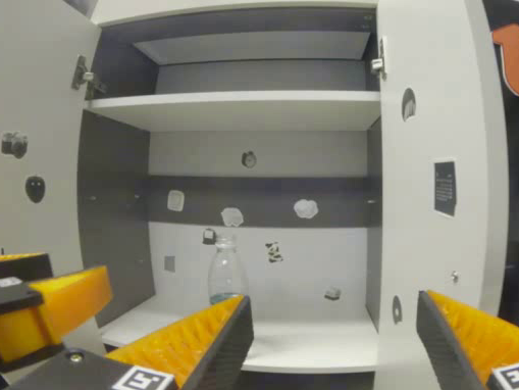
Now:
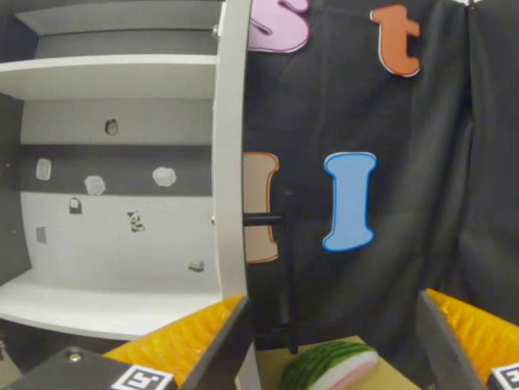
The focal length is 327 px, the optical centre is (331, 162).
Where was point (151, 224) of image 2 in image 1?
[290, 254]
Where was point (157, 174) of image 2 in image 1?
[298, 206]
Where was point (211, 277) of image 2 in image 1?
[347, 305]
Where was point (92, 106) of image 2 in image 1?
[227, 138]
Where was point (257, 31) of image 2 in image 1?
hidden
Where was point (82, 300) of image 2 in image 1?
hidden
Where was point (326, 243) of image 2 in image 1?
hidden
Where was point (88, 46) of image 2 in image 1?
[215, 77]
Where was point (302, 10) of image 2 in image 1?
hidden
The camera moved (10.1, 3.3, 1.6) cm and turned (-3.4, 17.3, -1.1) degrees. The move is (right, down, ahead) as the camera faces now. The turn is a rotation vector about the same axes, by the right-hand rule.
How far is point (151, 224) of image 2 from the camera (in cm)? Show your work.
In image 1: (290, 254)
Lens distortion: too large to triangulate
Depth ≈ 64.5 cm
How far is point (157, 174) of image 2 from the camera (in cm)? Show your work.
In image 1: (298, 206)
Lens distortion: too large to triangulate
Depth ≈ 65.1 cm
